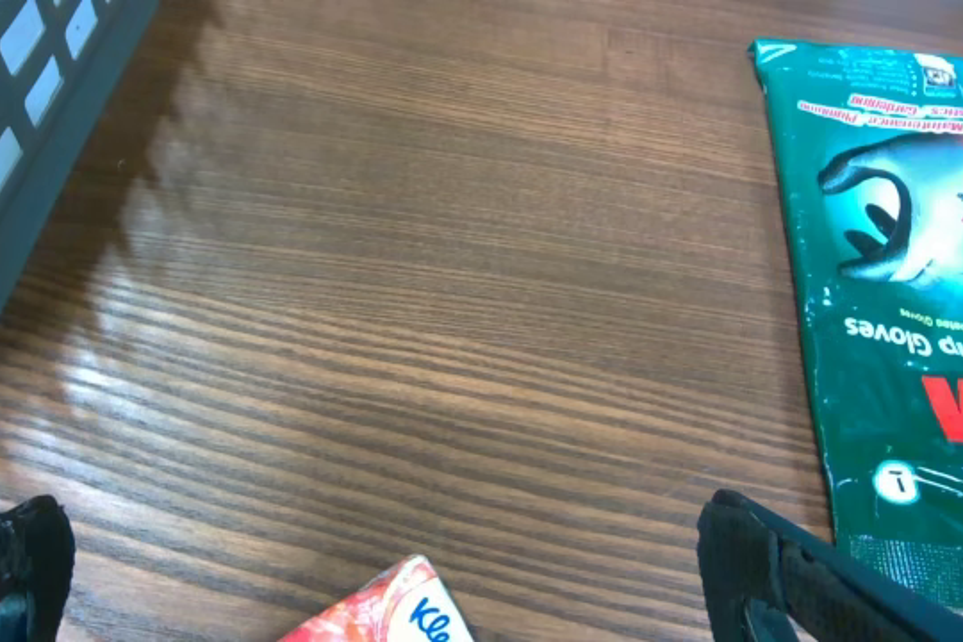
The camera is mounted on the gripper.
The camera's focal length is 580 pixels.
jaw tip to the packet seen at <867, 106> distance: 35 centimetres
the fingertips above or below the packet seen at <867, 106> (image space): below
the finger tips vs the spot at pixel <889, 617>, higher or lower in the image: higher
